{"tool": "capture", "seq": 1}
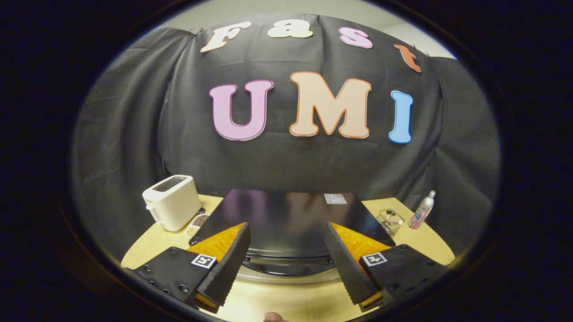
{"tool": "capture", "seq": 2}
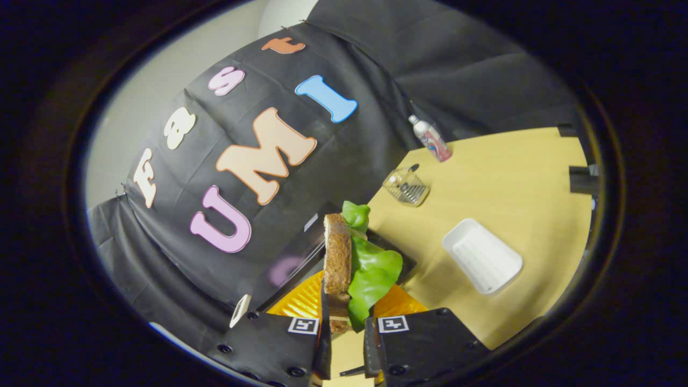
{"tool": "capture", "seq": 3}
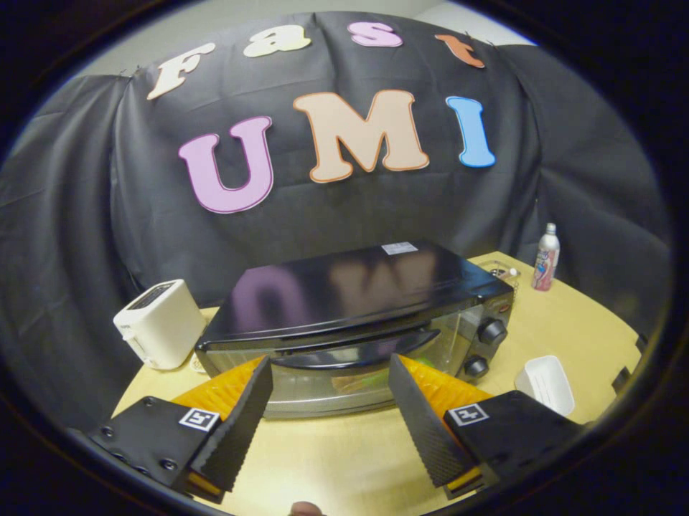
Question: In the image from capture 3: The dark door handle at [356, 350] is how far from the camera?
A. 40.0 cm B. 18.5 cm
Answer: B. 18.5 cm

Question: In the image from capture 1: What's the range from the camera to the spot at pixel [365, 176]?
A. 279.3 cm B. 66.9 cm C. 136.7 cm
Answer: B. 66.9 cm

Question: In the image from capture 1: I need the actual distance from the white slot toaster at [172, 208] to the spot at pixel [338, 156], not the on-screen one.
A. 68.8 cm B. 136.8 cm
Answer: A. 68.8 cm

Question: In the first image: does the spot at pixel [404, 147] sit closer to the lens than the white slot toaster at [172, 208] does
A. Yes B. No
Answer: B. No

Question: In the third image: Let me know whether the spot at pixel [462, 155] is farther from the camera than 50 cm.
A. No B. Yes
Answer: B. Yes

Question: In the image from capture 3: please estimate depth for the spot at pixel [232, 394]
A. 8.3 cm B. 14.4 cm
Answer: A. 8.3 cm

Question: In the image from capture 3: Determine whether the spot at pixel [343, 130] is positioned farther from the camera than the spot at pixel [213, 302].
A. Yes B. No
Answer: B. No

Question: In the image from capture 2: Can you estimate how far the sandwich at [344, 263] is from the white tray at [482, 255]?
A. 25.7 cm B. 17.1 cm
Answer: A. 25.7 cm

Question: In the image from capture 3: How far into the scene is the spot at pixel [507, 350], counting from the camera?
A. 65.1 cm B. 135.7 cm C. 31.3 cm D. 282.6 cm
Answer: C. 31.3 cm

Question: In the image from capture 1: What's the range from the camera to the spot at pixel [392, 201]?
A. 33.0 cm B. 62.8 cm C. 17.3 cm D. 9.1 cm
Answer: B. 62.8 cm

